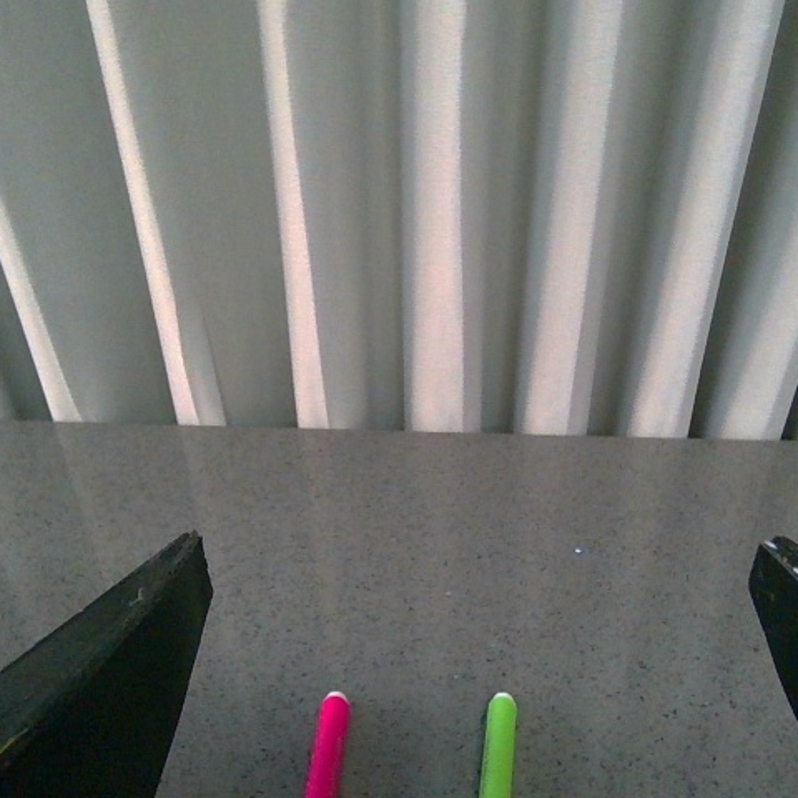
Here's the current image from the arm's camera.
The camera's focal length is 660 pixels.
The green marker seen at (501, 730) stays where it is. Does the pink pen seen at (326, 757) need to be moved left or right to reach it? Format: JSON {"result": "right"}
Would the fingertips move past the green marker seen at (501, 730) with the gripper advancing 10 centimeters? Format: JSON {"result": false}
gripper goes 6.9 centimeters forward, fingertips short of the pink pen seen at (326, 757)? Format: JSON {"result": true}
